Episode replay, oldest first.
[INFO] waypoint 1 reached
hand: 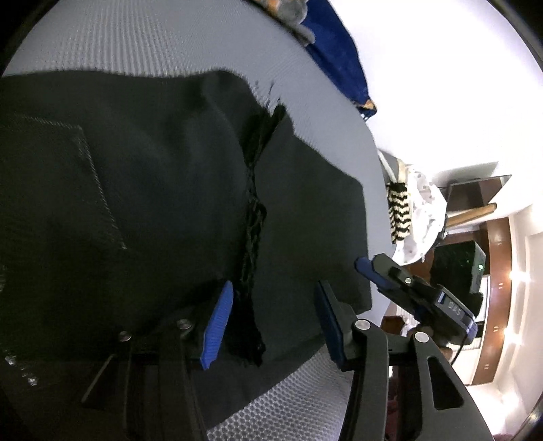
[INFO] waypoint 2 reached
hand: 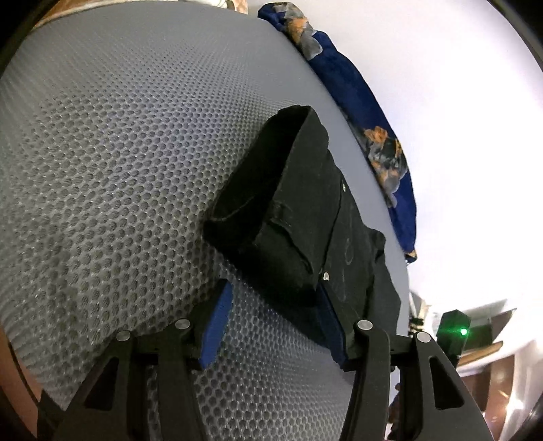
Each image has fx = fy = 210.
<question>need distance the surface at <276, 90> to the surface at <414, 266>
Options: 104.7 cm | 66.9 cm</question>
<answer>104.7 cm</answer>
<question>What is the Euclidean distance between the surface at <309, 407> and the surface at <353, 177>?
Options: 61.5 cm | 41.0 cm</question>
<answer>41.0 cm</answer>
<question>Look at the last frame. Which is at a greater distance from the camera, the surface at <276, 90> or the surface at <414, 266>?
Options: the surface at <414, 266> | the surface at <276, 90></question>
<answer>the surface at <414, 266></answer>
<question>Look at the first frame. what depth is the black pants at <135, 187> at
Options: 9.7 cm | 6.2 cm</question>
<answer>9.7 cm</answer>
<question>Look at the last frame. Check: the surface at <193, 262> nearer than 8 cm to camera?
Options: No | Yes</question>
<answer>No</answer>
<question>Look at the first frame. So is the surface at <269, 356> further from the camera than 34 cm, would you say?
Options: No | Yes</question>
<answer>No</answer>
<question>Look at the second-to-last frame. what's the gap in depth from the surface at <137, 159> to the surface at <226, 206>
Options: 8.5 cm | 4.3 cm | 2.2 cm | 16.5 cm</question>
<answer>4.3 cm</answer>
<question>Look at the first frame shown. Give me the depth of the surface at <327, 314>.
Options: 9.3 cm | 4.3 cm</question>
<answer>9.3 cm</answer>
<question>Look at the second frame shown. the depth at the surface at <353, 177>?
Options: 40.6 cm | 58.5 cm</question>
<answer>40.6 cm</answer>
